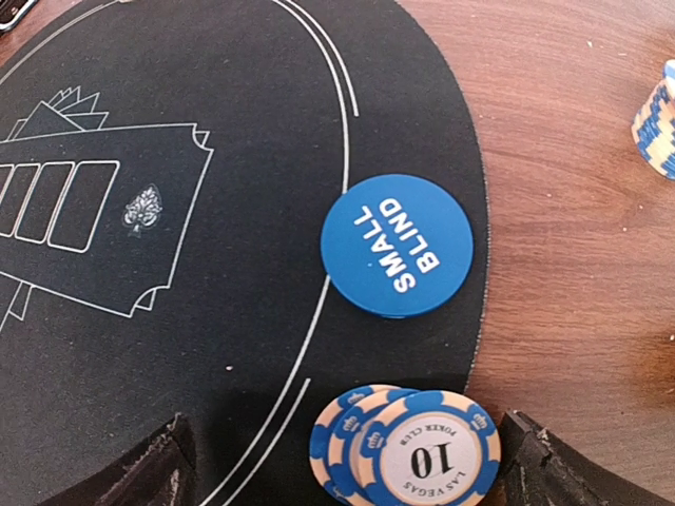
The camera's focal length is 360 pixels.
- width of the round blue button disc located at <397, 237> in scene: 4.9cm
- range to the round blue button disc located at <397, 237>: 11.2cm
